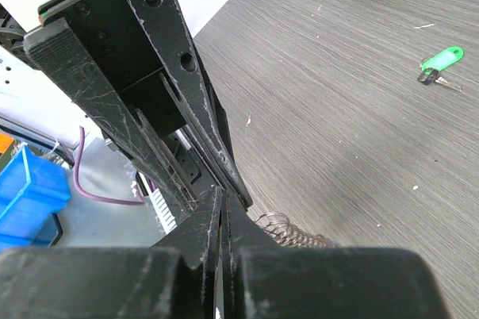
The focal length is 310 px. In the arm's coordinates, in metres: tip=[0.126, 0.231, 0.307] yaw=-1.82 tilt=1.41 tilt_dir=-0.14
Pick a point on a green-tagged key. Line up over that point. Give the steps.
Green-tagged key: at (444, 59)
Going straight down, the gripper lands at: (358, 275)
Error right in the picture ≈ 0.158 m
Error up in the picture ≈ 0.252 m
Picture right, in the arm's axes = (cos(yaw), sin(yaw)) = (cos(-1.82), sin(-1.82)) = (-0.247, -0.969)
Picture up, in the arm's axes = (-sin(yaw), cos(yaw)) = (0.969, -0.247)
Move = error right * picture right + error up * picture up = 0.158 * (-0.247, -0.969) + 0.252 * (0.969, -0.247) = (0.205, -0.215) m
New position = tip + move = (0.126, 0.231) + (0.205, -0.215) = (0.331, 0.016) m
Distance to move = sqrt(0.205^2 + (-0.215)^2) = 0.297 m
Lined up to begin with (within 0.02 m)? 0.297 >= 0.02, so no
